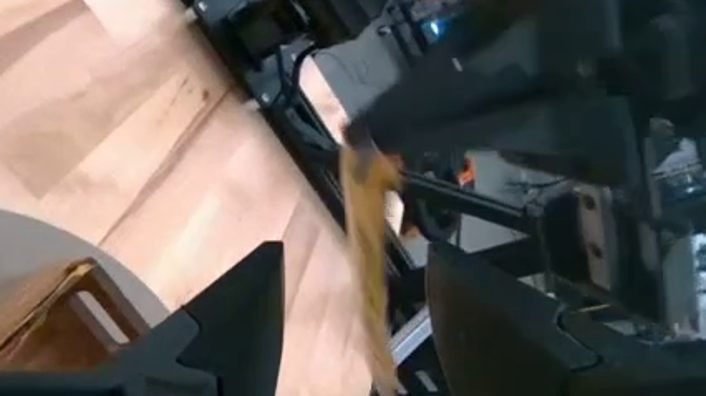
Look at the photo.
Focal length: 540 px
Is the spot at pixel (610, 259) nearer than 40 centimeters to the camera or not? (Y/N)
Y
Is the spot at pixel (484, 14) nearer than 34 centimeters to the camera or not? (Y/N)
Y
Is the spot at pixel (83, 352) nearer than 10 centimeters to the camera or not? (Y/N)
N
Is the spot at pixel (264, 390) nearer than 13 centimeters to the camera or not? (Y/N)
Y
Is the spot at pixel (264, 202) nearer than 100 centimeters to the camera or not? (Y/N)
Y
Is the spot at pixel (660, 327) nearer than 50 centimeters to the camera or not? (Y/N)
Y
